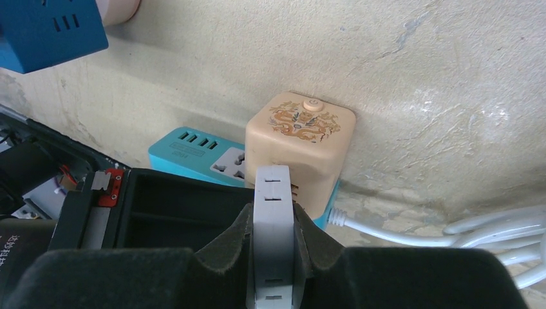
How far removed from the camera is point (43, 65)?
0.167 metres

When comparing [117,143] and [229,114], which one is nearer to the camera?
[229,114]

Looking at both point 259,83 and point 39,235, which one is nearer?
point 39,235

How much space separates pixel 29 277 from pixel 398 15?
0.170 meters

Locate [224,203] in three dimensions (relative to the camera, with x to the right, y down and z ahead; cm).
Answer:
(-3.2, 2.6, 16.6)

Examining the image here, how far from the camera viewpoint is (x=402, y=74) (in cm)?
16.0

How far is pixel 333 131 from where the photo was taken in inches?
6.33

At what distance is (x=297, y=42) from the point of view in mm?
176

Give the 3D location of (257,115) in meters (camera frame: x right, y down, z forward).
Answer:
(-0.012, -0.026, 0.166)

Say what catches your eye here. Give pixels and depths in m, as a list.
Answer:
- teal power strip (187,151): 0.224 m
- grey plug (273,187): 0.128 m
- dragon-crested beige cube (299,142): 0.151 m

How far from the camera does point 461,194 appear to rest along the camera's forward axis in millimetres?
187

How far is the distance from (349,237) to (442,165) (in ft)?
0.370

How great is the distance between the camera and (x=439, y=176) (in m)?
0.187

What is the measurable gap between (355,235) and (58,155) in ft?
1.374

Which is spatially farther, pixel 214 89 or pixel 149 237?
pixel 214 89

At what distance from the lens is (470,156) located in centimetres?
17.1

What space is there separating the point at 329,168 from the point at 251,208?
0.164 ft

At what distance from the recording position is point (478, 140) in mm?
163
